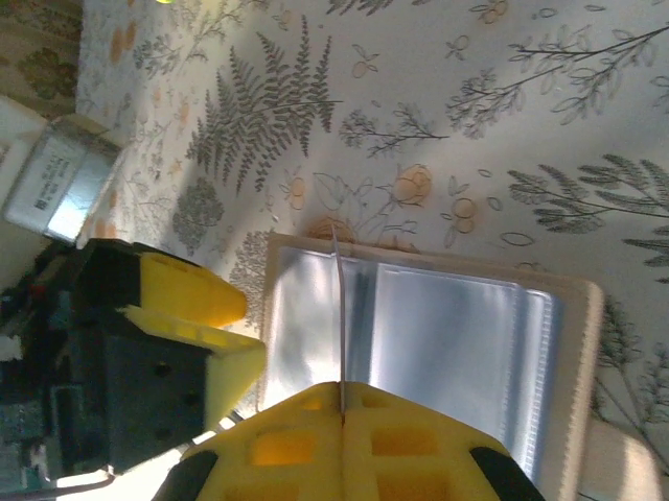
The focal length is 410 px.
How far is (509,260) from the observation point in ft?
0.47

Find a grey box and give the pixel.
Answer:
(58, 184)

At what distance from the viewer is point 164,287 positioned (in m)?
0.22

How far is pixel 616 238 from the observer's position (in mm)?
121

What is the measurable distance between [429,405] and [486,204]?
7.9cm

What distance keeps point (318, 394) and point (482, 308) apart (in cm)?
7.9

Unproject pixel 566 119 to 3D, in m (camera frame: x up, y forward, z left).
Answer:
(0.042, 0.131, -0.074)

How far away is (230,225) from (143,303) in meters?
0.08

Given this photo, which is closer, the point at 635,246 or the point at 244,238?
the point at 635,246

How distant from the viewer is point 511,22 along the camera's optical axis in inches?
5.63

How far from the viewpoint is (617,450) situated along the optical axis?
119 millimetres

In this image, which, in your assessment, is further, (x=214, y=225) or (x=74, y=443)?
(x=214, y=225)

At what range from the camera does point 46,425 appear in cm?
13.9

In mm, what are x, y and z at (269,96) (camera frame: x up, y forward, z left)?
(91, 241, 40)

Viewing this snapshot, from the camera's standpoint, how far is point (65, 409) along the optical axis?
0.14 metres

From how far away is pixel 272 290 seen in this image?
22.2 cm

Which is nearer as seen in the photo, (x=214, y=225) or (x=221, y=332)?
(x=221, y=332)

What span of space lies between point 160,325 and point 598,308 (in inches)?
5.99
